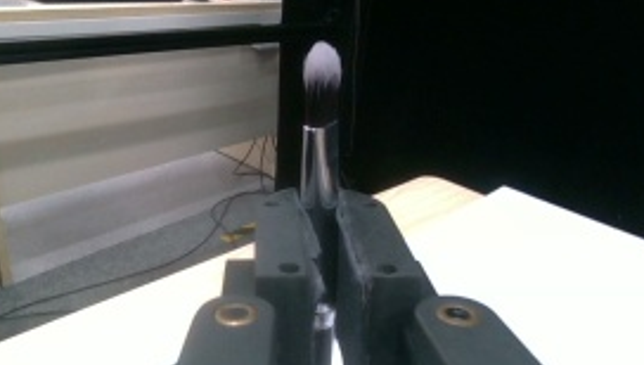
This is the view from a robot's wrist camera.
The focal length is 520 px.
- Depth-wise, how much farther is the surface at (x=358, y=98) than the surface at (x=292, y=261)?
- 147 cm
- which one closer to camera, the surface at (x=157, y=34) or the surface at (x=434, y=155)?
- the surface at (x=157, y=34)
- Camera distance of the surface at (x=209, y=197)?
- 201 cm
- Need to know the nearer one: the surface at (x=361, y=60) or the surface at (x=559, y=271).
- the surface at (x=559, y=271)
